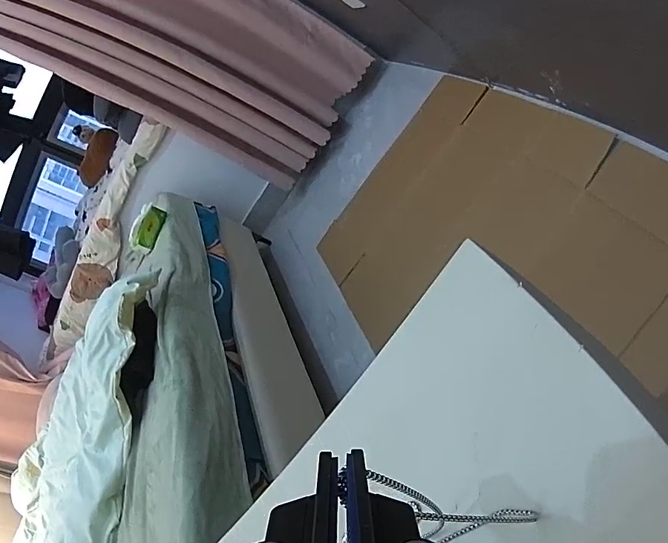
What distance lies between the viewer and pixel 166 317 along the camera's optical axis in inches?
36.08

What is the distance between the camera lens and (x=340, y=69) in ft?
5.15

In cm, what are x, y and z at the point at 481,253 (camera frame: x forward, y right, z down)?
(28.0, 9.3, -1.3)

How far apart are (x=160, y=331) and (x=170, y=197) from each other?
2.547 feet

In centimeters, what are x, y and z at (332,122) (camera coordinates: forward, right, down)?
(163.6, -0.4, -55.4)

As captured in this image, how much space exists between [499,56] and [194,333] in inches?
34.21

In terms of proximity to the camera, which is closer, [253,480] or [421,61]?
[253,480]

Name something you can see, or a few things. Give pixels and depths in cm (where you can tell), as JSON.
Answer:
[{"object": "chain", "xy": [452, 522]}, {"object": "table", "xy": [557, 431], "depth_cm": 19.1}]

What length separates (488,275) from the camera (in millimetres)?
269

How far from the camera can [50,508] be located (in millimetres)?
1032

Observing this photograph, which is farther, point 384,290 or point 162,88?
point 162,88

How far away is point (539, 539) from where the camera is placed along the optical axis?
0.17 meters

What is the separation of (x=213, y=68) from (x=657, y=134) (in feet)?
4.25

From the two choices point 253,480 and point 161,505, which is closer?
point 161,505

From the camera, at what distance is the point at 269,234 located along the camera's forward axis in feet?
6.10

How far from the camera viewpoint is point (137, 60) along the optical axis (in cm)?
129.7

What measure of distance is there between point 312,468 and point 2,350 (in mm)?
1986

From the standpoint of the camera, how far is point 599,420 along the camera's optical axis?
0.576 feet
